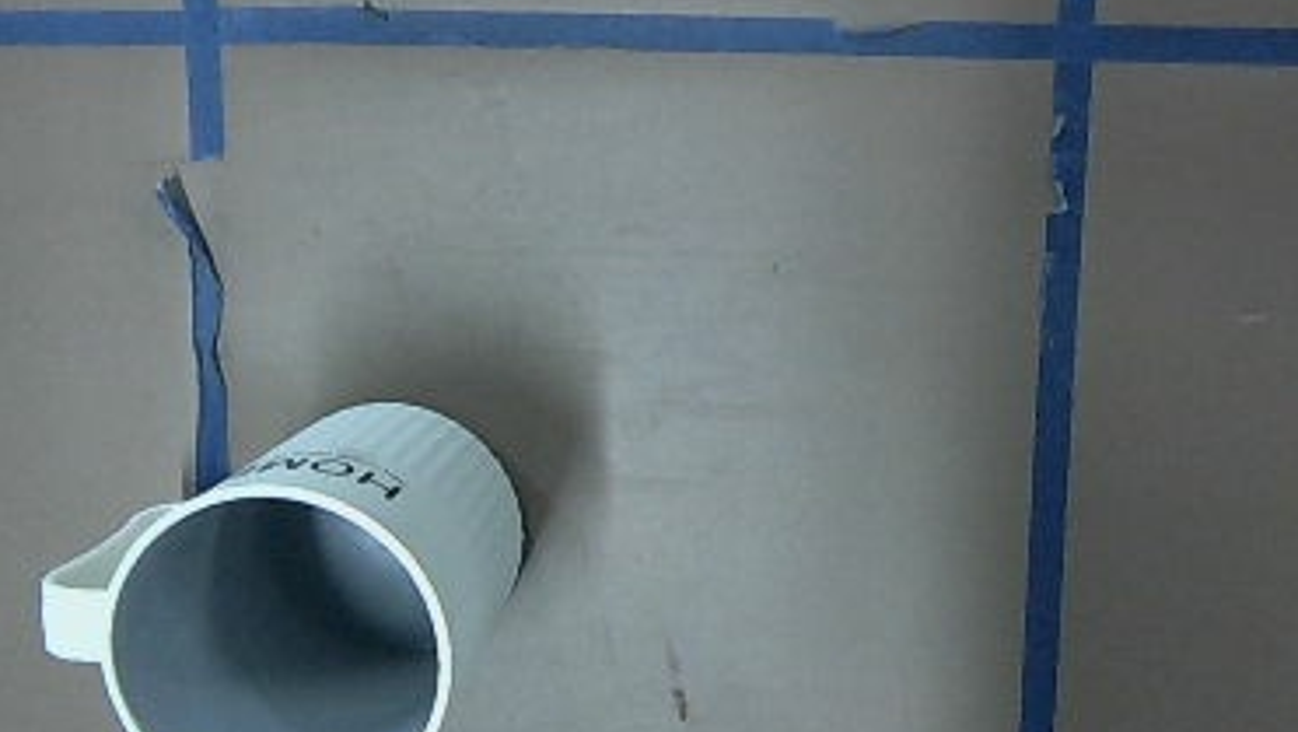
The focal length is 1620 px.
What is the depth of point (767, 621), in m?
0.470
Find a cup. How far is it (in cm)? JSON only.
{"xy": [285, 621], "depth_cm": 46.0}
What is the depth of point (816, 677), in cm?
47.2
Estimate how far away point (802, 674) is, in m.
0.472
